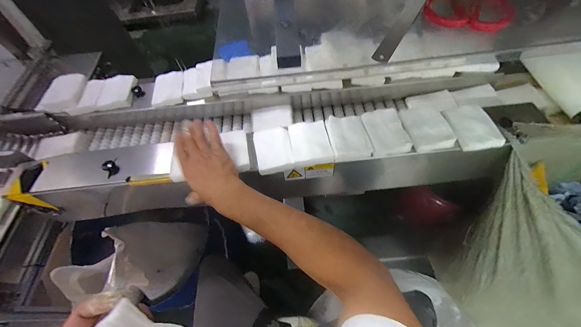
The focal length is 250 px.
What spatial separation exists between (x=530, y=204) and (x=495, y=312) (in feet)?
1.65

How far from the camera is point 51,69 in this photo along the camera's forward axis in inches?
30.96

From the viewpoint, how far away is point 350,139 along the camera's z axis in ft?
1.57

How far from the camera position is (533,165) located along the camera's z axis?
0.53 m

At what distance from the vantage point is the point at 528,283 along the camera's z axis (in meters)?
0.64

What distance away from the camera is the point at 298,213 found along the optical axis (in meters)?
0.36

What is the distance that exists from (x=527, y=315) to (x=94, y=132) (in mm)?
1316

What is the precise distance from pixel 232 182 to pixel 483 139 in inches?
18.54

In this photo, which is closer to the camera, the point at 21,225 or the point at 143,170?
the point at 143,170

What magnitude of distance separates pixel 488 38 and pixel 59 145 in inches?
42.57

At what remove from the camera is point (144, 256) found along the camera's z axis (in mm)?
735

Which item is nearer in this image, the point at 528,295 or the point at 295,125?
the point at 295,125

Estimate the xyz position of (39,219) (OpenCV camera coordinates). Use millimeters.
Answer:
(-873, 194, 854)

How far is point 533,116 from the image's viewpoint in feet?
1.67

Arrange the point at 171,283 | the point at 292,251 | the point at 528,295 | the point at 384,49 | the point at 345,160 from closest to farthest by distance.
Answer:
1. the point at 384,49
2. the point at 292,251
3. the point at 345,160
4. the point at 528,295
5. the point at 171,283

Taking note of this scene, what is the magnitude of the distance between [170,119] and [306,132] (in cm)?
38.0

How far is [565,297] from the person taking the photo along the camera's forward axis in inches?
23.58

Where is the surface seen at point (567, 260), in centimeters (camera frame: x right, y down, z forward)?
(60.4, 21.2, 53.6)

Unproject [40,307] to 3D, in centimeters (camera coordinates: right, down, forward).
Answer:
(-77.2, 44.5, 75.7)

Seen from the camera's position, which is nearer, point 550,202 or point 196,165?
point 196,165

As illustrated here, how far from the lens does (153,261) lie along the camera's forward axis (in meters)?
0.74

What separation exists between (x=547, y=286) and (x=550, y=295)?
0.04 metres

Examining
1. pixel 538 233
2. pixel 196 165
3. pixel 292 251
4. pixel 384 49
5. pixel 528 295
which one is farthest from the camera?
pixel 528 295
